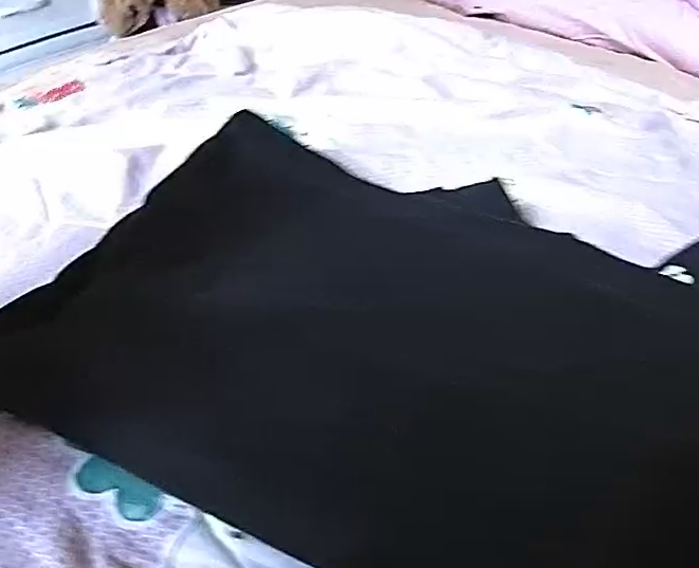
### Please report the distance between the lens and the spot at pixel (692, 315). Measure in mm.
Maybe 272 mm.

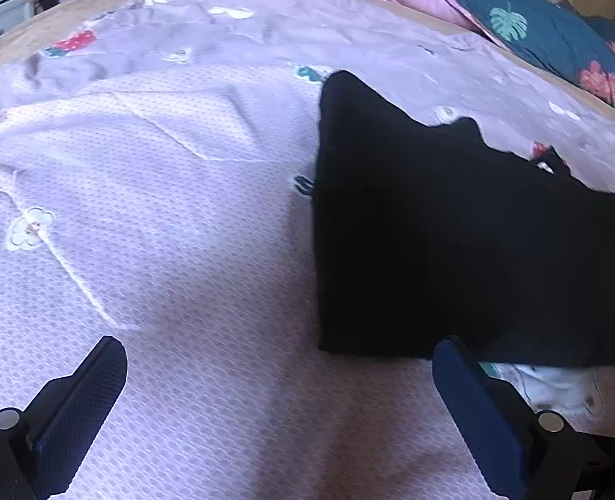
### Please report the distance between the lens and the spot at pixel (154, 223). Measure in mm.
Maybe 201 mm.

